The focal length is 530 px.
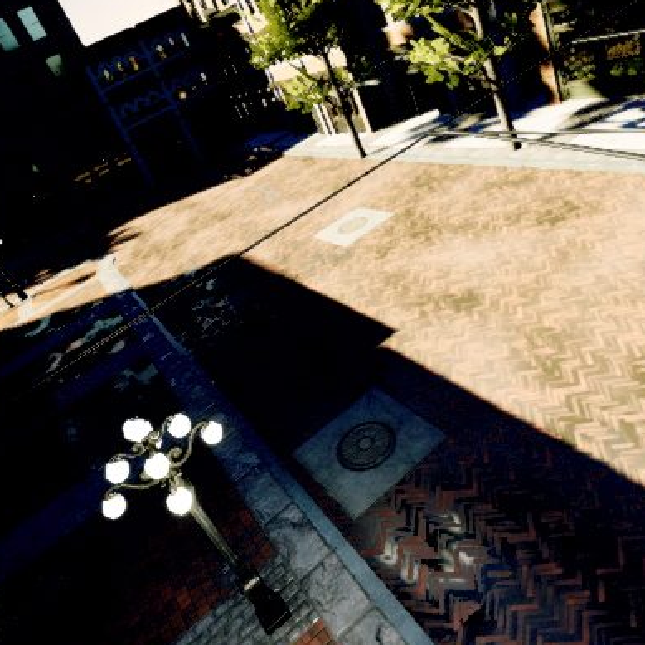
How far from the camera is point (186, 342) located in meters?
15.3

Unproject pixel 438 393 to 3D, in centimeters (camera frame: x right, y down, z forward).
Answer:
(206, 123, 985)

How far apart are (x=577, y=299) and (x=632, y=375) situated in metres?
2.24

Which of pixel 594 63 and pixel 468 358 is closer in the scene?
pixel 468 358

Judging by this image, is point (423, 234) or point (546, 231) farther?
point (423, 234)

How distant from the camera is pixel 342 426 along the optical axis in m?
10.1

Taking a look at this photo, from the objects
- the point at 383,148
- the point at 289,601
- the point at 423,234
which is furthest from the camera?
the point at 383,148

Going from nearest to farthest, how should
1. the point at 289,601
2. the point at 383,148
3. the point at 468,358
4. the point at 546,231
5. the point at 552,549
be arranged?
1. the point at 552,549
2. the point at 289,601
3. the point at 468,358
4. the point at 546,231
5. the point at 383,148

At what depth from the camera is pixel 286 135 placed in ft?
107

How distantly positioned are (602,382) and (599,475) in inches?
68.8

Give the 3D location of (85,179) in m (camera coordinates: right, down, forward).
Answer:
(-16.30, -9.86, 34.81)

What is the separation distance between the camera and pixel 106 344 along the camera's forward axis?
17119 mm

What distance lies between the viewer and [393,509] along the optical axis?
831cm

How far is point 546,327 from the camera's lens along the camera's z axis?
10137 millimetres

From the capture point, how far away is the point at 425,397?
9907 millimetres

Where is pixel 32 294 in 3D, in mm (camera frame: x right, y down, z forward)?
(-14475, -1477, 25695)

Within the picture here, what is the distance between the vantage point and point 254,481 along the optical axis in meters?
9.66

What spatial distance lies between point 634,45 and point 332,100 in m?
14.1

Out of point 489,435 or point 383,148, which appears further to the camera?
point 383,148

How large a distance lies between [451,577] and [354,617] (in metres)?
1.34

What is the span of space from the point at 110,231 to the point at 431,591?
28.9m

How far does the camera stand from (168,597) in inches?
333

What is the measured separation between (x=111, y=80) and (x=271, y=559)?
34535 millimetres
